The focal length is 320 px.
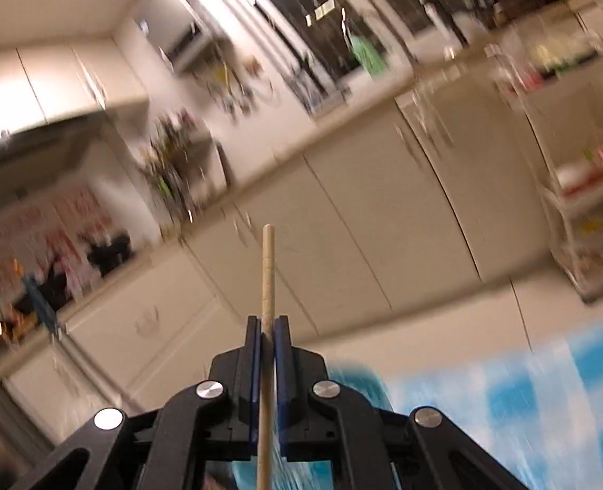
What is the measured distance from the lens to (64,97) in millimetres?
1287

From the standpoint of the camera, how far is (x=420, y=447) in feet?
0.187

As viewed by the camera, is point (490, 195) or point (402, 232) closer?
point (490, 195)

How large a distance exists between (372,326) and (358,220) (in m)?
0.486

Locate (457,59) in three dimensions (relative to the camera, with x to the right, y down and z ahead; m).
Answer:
(0.463, -0.527, 0.742)

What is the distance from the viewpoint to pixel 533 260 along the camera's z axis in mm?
924

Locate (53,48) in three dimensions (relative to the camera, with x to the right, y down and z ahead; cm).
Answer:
(-148.0, -123.9, 127.2)

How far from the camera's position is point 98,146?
180.8 centimetres

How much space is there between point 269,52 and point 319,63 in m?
0.268

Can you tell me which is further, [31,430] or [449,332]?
[449,332]

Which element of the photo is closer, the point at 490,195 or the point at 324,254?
the point at 490,195

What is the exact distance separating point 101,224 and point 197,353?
104.2 cm

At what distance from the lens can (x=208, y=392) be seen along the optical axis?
73 mm

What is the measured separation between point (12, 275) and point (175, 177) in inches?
44.36

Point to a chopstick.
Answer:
(266,275)

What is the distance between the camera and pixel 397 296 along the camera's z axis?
1.221 metres

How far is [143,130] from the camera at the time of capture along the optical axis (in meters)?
1.917

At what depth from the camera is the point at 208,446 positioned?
62 millimetres
